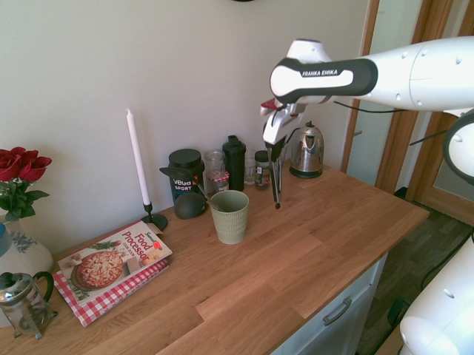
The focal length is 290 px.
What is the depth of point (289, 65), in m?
0.62
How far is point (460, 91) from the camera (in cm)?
40.5
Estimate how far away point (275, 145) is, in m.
0.87
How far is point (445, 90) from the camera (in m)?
0.42
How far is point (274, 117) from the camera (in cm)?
74.1
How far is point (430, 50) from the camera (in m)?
0.43
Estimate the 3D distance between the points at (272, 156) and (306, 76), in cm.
34.7
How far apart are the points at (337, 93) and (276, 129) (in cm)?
23.3
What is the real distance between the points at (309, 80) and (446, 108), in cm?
23.9
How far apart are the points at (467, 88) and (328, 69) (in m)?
0.22
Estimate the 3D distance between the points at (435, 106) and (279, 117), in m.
0.36
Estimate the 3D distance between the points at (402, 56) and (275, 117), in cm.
32.5
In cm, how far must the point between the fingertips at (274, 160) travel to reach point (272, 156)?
1.9
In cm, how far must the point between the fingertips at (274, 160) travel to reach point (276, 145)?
6.2
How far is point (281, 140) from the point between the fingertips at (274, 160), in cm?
8.0
